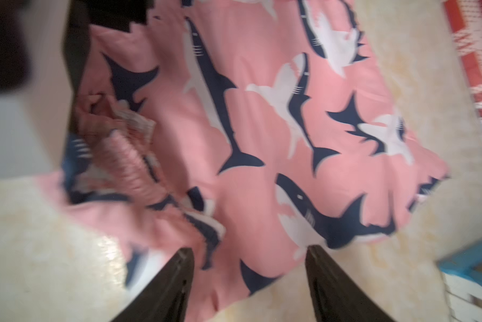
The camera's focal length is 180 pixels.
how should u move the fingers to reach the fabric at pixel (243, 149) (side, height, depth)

0.5 cm left / 0.8 cm up / 12.1 cm forward

